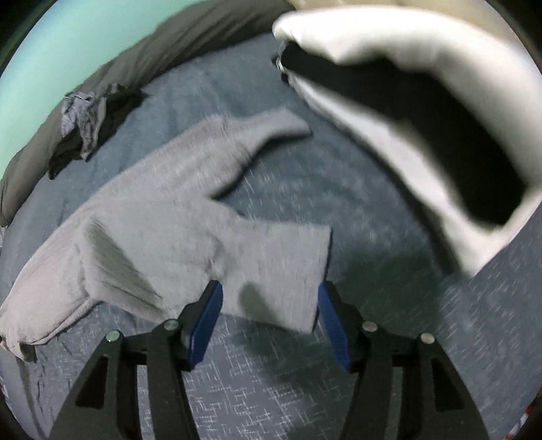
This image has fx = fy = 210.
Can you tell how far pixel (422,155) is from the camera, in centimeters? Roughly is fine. 9 centimeters.
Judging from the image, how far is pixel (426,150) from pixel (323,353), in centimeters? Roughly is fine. 15 centimeters.
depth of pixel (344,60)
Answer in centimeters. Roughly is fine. 11 centimeters.
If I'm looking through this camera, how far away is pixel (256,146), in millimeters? 200 millimeters.
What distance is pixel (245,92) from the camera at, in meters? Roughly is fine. 0.30 meters.
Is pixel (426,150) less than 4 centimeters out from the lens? No.
